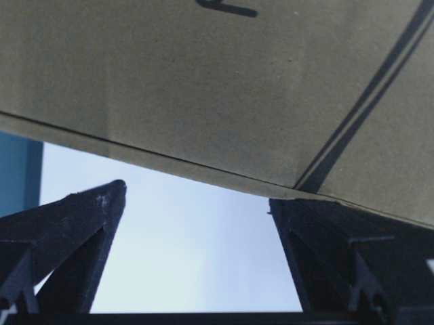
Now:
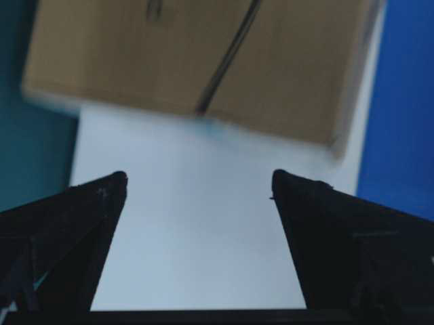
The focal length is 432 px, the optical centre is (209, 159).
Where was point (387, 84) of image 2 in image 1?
out of view
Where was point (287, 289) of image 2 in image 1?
out of view
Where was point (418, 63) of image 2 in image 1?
out of view
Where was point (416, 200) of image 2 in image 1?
out of view
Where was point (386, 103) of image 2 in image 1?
out of view
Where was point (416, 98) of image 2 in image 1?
out of view
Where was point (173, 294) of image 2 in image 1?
out of view
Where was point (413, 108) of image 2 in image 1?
out of view
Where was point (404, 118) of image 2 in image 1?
out of view
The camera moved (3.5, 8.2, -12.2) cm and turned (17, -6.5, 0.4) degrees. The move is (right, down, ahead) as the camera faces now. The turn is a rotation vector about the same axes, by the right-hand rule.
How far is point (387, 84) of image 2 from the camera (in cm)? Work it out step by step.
Match in image 1: out of view, so can't triangulate
Depth by eye ≈ 32.0 cm
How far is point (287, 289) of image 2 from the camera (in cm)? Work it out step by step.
Match in image 1: out of view, so can't triangulate
Depth by eye ≈ 33.1 cm
